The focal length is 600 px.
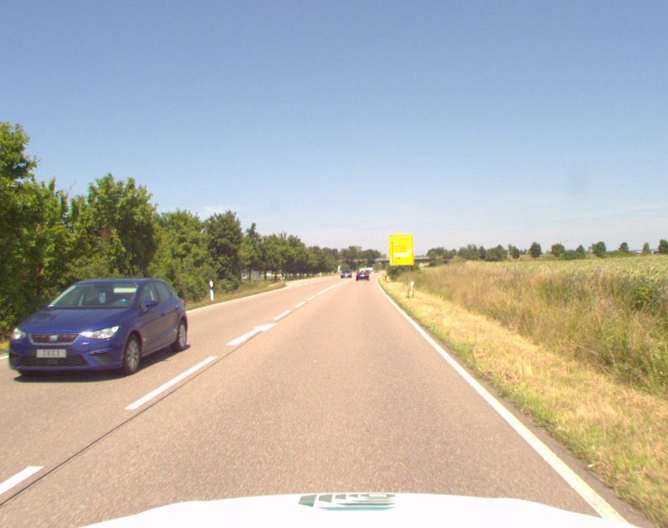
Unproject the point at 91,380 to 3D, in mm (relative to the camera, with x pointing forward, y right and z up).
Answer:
(8520, -3454, -1631)

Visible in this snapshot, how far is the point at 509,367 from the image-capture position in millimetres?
8780

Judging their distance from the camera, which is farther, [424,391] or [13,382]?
[13,382]

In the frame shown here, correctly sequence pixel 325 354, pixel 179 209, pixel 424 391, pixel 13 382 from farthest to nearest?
1. pixel 179 209
2. pixel 325 354
3. pixel 13 382
4. pixel 424 391

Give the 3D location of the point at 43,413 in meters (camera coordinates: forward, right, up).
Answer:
(6.56, -3.19, -1.62)

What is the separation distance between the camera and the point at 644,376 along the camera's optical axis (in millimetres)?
8075

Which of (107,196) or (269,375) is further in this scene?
(107,196)

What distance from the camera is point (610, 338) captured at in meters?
9.63

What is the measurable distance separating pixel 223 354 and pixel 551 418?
6532 mm

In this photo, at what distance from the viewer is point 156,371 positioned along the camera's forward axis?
30.1ft

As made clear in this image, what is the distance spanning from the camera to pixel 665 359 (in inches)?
314

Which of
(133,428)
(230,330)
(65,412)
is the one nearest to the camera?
(133,428)

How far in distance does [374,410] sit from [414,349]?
5127mm

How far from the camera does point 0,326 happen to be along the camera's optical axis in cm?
1458

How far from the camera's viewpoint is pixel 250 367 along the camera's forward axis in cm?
946

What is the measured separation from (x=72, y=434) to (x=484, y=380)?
200 inches

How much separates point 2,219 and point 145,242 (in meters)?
10.5

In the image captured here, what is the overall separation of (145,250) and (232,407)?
792 inches

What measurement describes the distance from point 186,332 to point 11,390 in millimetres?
4175

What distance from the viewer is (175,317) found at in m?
11.0

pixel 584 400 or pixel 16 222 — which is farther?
pixel 16 222

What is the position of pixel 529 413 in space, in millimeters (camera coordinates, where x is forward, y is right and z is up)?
(6108, 2011, -1520)

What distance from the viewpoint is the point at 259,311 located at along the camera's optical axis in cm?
2238
